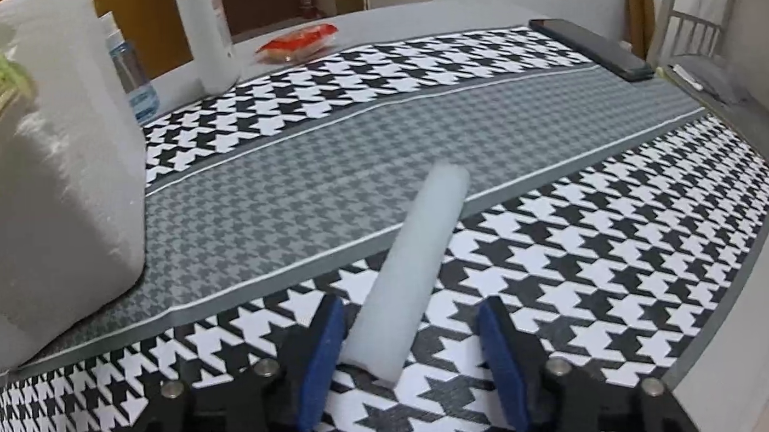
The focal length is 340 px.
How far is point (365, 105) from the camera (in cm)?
22.9
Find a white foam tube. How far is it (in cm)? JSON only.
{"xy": [378, 344], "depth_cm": 11.0}
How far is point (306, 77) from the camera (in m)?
0.271
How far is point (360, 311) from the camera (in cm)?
12.1
